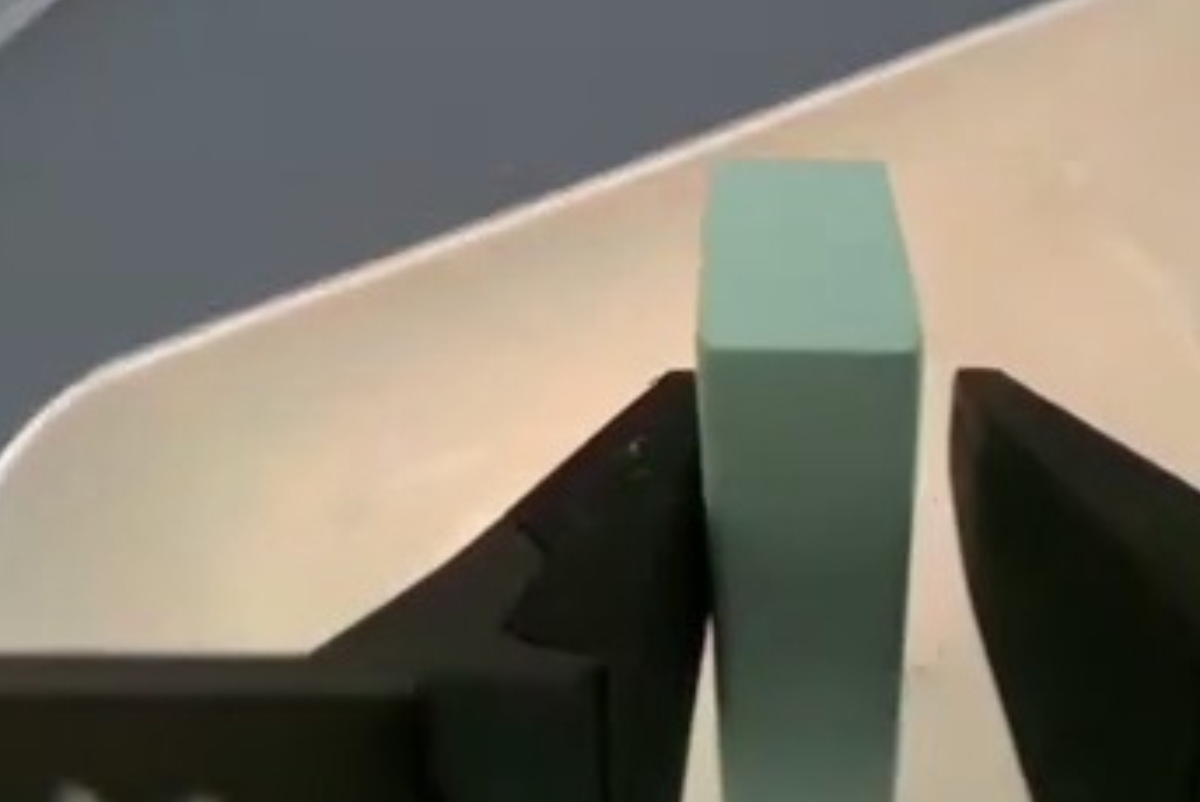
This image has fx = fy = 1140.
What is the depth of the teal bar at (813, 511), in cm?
7.9
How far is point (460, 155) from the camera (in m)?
0.222
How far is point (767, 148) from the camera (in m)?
0.147
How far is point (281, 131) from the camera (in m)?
0.221
